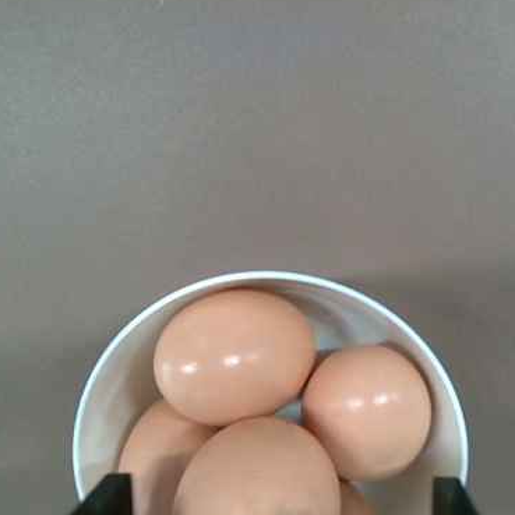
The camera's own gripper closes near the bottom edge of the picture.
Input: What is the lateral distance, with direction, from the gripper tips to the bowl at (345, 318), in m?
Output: Around 0.02 m right.
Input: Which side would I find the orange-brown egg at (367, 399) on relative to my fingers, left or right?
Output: Going by the photo, right.
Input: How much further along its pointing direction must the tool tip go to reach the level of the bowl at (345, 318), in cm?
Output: It's 3 cm.
